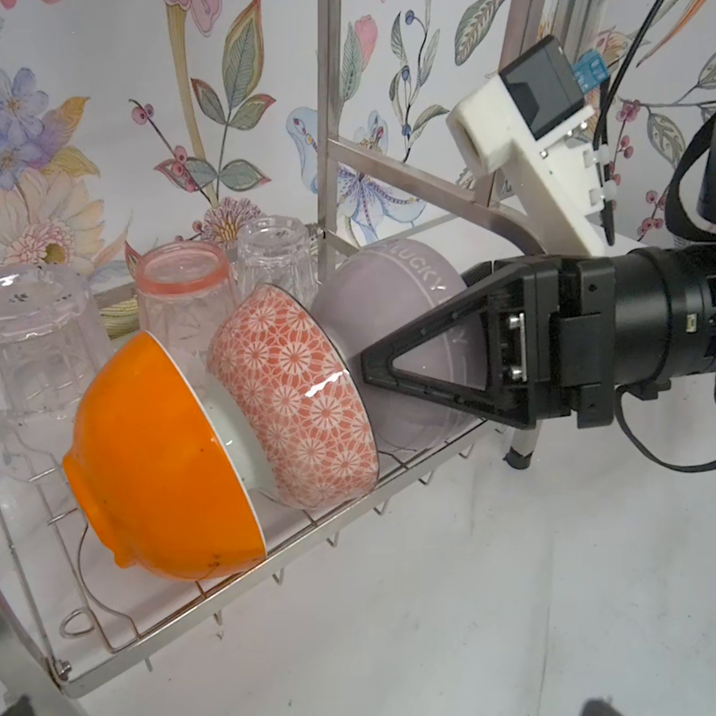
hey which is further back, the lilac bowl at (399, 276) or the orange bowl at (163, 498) the lilac bowl
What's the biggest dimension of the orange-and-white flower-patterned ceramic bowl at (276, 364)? 0.103 m
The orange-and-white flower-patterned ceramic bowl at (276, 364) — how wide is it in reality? 0.050 m
